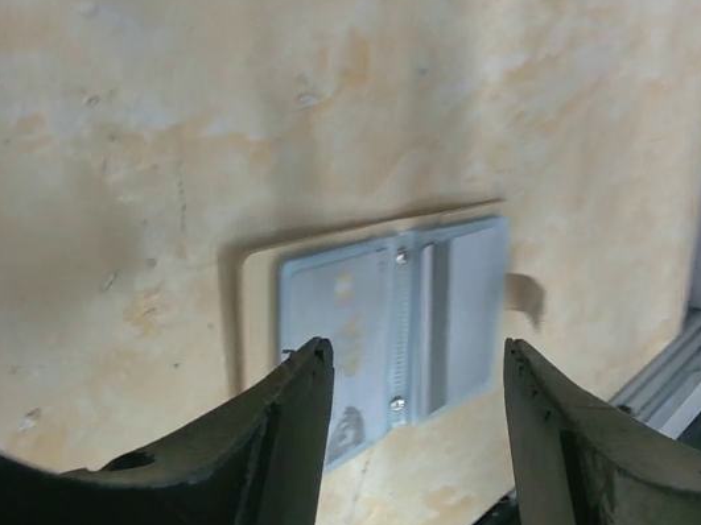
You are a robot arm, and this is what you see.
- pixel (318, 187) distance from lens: 21 cm.
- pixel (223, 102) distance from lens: 18 cm.
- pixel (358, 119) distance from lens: 22 cm.
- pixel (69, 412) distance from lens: 17 cm.
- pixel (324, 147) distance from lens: 21 cm.
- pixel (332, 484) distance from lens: 25 cm.
